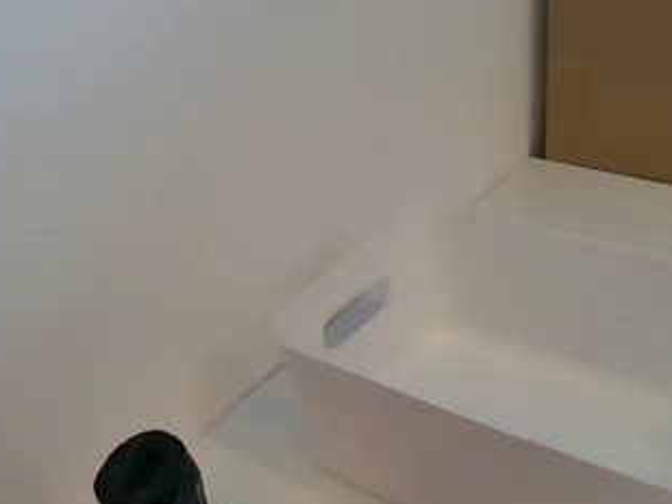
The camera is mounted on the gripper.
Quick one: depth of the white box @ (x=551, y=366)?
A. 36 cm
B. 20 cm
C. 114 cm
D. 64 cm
D.

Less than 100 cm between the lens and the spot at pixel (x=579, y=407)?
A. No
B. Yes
B.

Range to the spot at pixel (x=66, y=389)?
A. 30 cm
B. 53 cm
B.

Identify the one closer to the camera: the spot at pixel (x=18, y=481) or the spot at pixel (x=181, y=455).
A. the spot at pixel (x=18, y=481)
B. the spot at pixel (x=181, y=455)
B.

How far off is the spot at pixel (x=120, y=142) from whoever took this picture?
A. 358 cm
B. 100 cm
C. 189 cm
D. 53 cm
D.

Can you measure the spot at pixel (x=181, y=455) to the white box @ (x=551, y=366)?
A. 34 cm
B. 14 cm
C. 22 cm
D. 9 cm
A.

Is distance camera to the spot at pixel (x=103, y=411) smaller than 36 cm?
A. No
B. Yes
A.

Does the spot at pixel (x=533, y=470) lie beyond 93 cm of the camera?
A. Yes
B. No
B.

